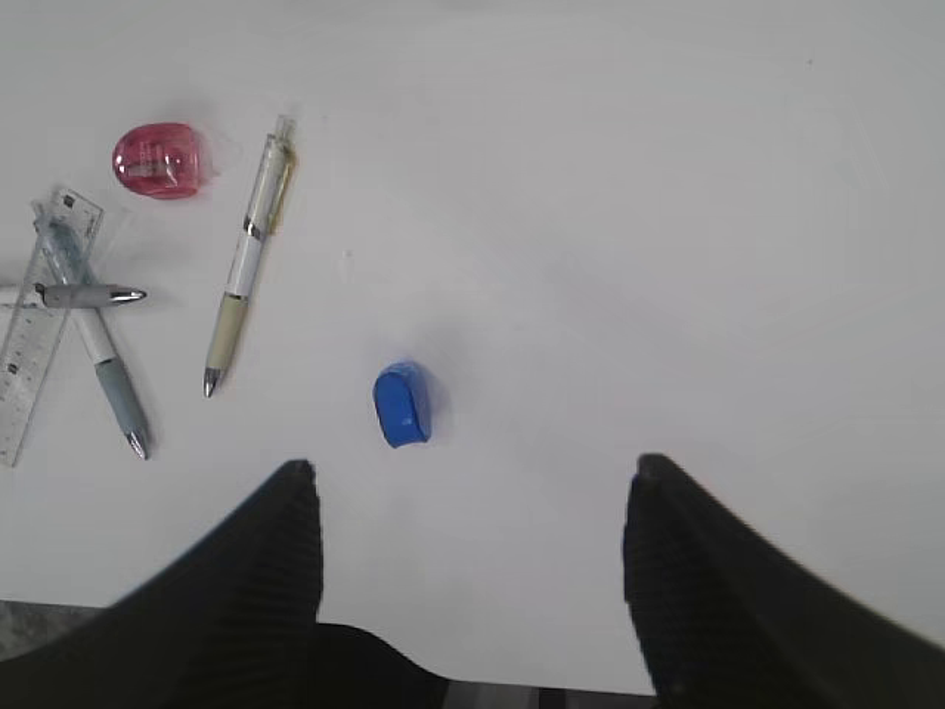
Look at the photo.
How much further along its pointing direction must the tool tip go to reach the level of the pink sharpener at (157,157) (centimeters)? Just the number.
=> 27.4
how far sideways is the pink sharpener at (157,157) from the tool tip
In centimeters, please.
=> left: 15.1
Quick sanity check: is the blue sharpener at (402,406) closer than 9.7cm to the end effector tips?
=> no
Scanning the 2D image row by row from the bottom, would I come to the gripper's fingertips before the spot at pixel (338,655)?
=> no
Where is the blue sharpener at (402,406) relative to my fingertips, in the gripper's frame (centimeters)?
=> left: 2.7, down: 9.9 and forward: 19.0
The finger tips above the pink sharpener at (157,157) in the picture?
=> no
